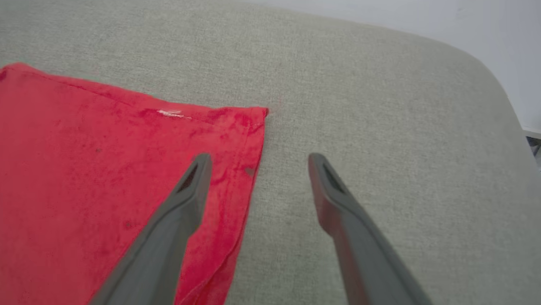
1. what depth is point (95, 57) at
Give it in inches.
Approximately 8 in
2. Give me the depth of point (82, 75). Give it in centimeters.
Approximately 20 cm
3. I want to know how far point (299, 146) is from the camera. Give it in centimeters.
Approximately 20 cm
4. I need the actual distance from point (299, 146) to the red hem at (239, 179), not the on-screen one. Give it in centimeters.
Approximately 6 cm
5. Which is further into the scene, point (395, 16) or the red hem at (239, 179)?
Point (395, 16)
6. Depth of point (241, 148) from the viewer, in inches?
Approximately 7 in
